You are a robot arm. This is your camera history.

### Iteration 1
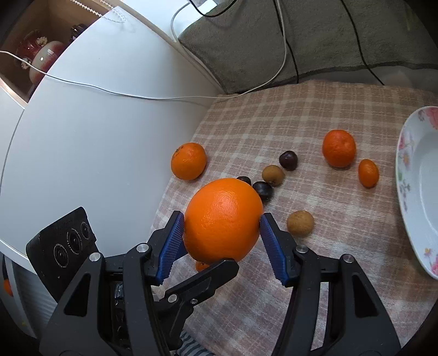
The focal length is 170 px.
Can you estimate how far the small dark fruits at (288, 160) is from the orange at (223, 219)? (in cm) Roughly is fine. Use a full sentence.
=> A straight line from the orange at (223, 219) to the small dark fruits at (288, 160) would be 13 cm long.
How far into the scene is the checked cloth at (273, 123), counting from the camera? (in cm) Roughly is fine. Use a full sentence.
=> In this image, the depth of the checked cloth at (273, 123) is roughly 25 cm.
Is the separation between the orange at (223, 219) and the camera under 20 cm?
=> yes
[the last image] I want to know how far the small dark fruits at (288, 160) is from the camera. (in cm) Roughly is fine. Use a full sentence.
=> The photo places the small dark fruits at (288, 160) at a depth of 19 cm.
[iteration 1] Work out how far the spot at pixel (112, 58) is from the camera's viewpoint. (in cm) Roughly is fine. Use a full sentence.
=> The z-distance from the camera to the spot at pixel (112, 58) is 24 cm.

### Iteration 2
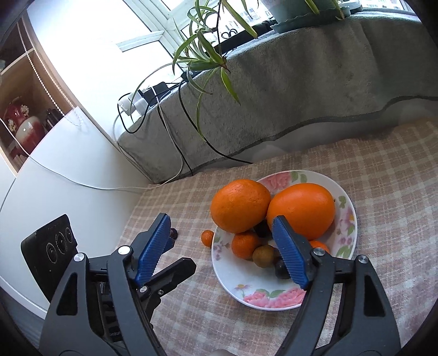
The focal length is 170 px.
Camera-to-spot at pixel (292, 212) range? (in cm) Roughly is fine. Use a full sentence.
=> Along the camera's viewing axis, the spot at pixel (292, 212) is 15 cm out.
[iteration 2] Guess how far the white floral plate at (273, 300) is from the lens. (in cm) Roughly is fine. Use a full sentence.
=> The estimated depth of the white floral plate at (273, 300) from the camera is 12 cm.
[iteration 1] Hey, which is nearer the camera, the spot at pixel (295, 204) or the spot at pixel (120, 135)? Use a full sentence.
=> Comparing the spot at pixel (295, 204) with the spot at pixel (120, 135), the nearer to the camera is the spot at pixel (295, 204).
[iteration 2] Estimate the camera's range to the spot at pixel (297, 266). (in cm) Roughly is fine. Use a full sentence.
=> The spot at pixel (297, 266) appears at a camera distance of 7 cm.
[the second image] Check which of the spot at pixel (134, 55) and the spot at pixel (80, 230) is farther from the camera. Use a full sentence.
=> Between the spot at pixel (80, 230) and the spot at pixel (134, 55), the one that lies farther from the camera is the spot at pixel (134, 55).
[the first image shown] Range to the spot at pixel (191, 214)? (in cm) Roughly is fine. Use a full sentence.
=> Along the camera's viewing axis, the spot at pixel (191, 214) is 12 cm out.
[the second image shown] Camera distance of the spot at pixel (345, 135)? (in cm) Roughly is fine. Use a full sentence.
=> The camera sees the spot at pixel (345, 135) at a depth of 23 cm.
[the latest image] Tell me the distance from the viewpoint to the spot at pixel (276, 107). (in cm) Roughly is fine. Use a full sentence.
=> The camera sees the spot at pixel (276, 107) at a depth of 25 cm.
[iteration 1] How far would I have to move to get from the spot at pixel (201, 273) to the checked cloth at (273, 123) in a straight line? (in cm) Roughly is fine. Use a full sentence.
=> The direct distance between the spot at pixel (201, 273) and the checked cloth at (273, 123) works out to 24 cm.
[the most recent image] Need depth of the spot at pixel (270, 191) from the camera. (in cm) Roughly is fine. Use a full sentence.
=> From the lens, the spot at pixel (270, 191) is about 23 cm away.
